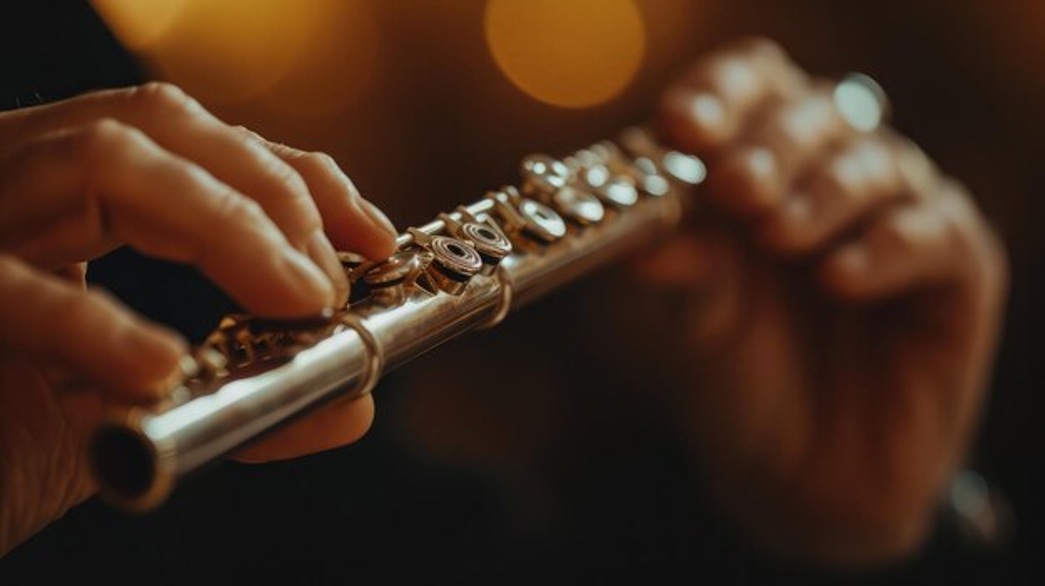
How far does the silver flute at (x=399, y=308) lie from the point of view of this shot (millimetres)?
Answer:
about 307 mm
